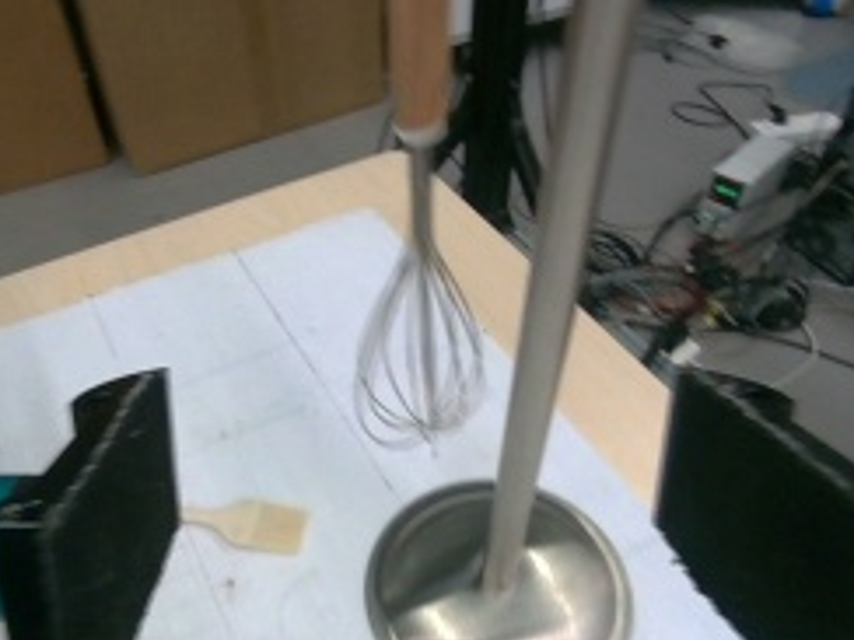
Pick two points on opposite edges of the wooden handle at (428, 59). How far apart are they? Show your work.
Physical size: about 1.4 cm
Opposite edges: (390, 59), (449, 59)
Apparent size = 449 - 390 = 59 px
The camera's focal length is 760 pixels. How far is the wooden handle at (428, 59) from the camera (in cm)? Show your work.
Depth = focal length * physical size / apparent size = 760 * 1.4 / 59 = 18.0 cm
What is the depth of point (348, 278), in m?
0.629
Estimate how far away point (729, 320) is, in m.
1.443
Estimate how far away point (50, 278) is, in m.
0.682
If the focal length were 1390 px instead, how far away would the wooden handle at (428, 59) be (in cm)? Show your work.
Depth = focal length * physical size / apparent size = 1390 * 1.4 / 59 = 33.0 cm
